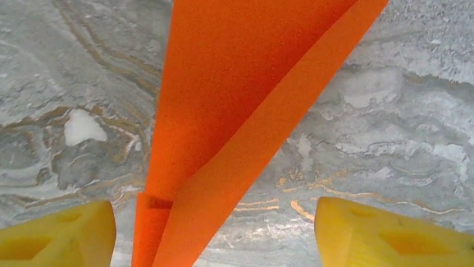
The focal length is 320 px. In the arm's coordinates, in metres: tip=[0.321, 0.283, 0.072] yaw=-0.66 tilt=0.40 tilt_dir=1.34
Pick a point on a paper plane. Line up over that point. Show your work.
Paper plane: pixel (231, 118)
Going straight down, the gripper lands at: (231, 172)
Gap right in the picture ≈ -0.002 m
Gap up in the picture ≈ 0.020 m
Picture right, in the arm's axes = (cos(yaw), sin(yaw)) = (cos(-0.66), sin(-0.66)) = (0.790, -0.613)
Picture up, in the arm's axes = (-sin(yaw), cos(yaw)) = (0.613, 0.790)
Move = gap right × picture right + gap up × picture up = -0.002 × (0.790, -0.613) + 0.020 × (0.613, 0.790) = (0.011, 0.017) m
Target = tip + move = (0.321, 0.283) + (0.011, 0.017) = (0.332, 0.300) m
Distance to move = √(0.011² + 0.017²) = 0.02025 m
Lined up before moving (within 0.02 m)? 0.02025 ≥ 0.02, so no
